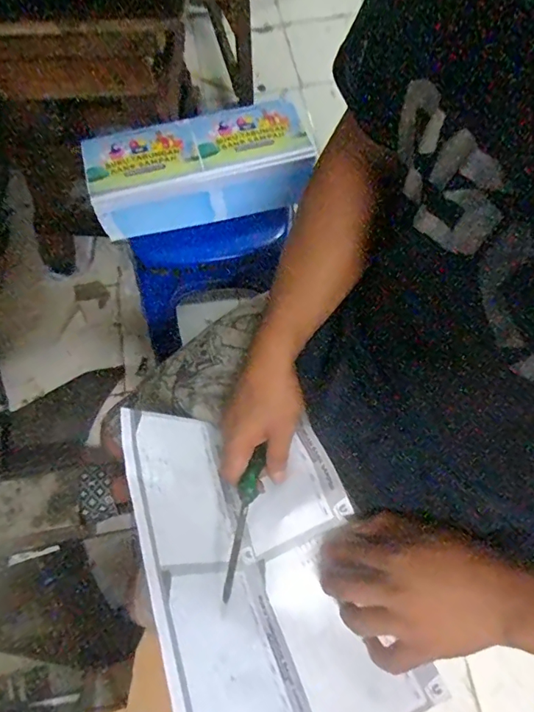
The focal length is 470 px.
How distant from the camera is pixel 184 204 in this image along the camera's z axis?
2.143 ft

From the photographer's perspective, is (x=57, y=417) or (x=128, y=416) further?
(x=57, y=417)

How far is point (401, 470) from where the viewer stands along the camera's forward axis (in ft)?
1.325

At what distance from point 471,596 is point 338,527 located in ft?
0.386

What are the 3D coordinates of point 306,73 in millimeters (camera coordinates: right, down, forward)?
(127, -912, 1527)

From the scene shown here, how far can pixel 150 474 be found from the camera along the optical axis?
43.2 cm

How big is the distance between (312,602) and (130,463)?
0.202 metres

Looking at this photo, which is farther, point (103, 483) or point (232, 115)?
point (103, 483)

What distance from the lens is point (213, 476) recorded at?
47.2 centimetres

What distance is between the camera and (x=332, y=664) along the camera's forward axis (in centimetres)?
39.4

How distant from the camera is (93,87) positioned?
29.03 inches

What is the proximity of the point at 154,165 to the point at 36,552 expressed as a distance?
77.9 centimetres

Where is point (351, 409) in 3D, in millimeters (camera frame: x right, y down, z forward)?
(78, 49, 439)

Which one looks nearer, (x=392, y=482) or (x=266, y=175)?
(x=392, y=482)

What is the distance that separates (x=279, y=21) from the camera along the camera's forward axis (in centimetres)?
153.6

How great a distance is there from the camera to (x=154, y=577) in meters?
0.368

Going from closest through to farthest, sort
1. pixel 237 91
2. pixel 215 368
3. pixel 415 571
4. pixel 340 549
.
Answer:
pixel 415 571 < pixel 340 549 < pixel 215 368 < pixel 237 91

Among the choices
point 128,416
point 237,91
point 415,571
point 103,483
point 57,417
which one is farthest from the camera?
point 237,91

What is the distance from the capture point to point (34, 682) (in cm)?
85.0

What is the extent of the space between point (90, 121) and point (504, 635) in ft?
2.888

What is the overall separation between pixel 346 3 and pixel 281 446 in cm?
185.1

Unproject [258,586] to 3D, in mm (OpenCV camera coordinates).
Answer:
(-8, 207, 426)

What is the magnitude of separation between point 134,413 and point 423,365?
271mm
